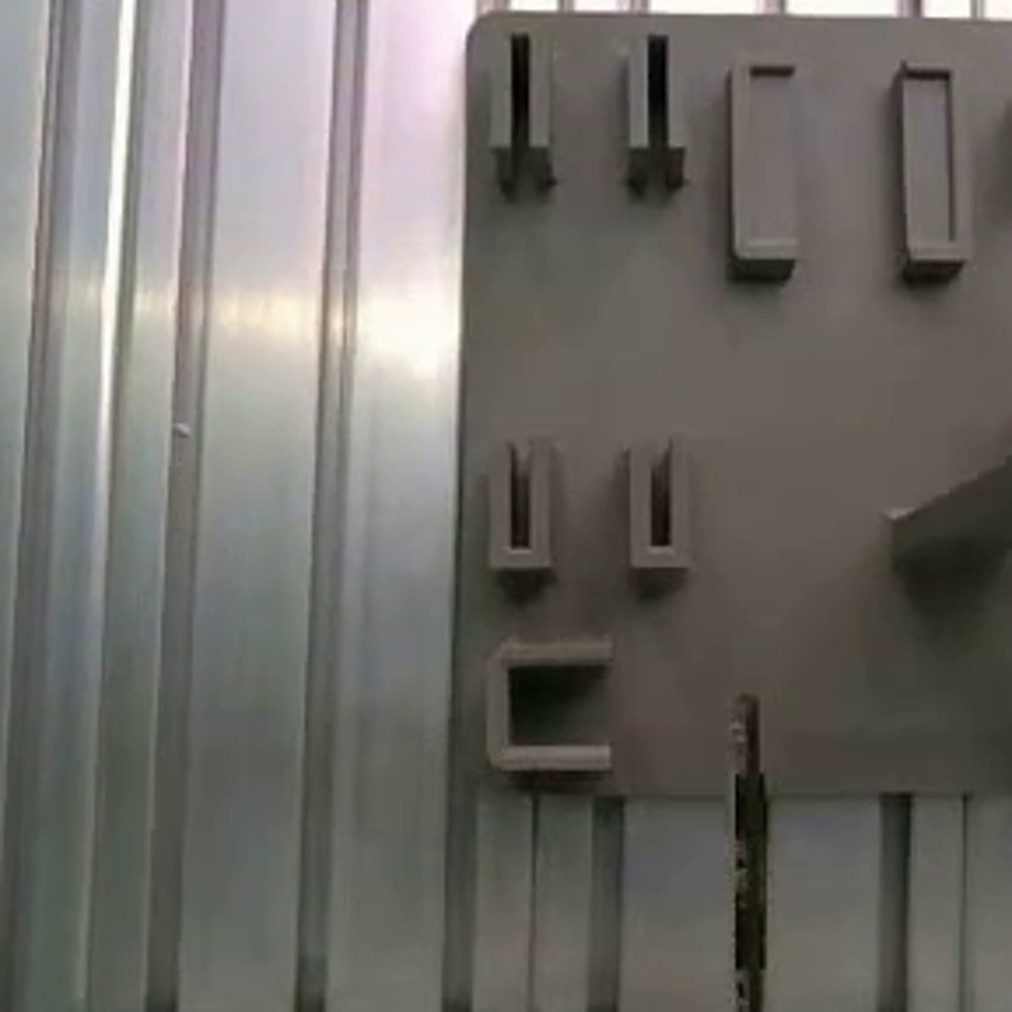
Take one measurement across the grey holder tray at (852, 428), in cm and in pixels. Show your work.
Real size: about 21.3 cm
Edge pixels: (849, 22), (849, 789)
Apparent size = 789 - 22 = 767 px
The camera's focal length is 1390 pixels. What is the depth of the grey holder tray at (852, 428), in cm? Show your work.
Depth = focal length * real size / apparent size = 1390 * 21.3 / 767 = 38.6 cm
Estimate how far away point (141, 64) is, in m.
0.383
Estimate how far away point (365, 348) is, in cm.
38.1
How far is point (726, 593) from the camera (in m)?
0.377
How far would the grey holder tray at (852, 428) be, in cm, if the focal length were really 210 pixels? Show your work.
Depth = focal length * real size / apparent size = 210 * 21.3 / 767 = 5.8 cm
